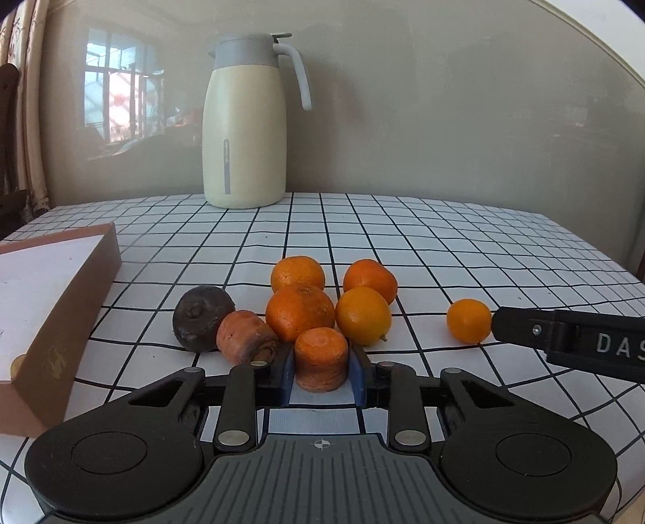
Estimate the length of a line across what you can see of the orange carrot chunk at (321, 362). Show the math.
True span ≈ 3.3 cm
Endpoints: (321, 327), (321, 392)
Span in the image = 392 - 327 = 65 px
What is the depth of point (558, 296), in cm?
24.9
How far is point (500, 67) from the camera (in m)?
0.42
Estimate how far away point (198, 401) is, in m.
0.08
